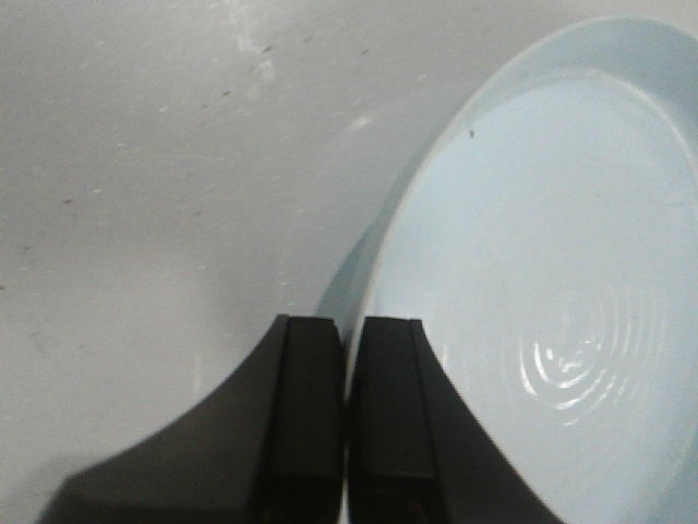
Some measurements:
the plate at pixel (x=567, y=241) distance to camera: 0.168 m.
distance camera to point (x=343, y=341): 0.123 m.
line length point (x=230, y=86) to the plate at pixel (x=567, y=241): 0.115 m.
point (x=230, y=86) distance from viewpoint: 0.167 m.
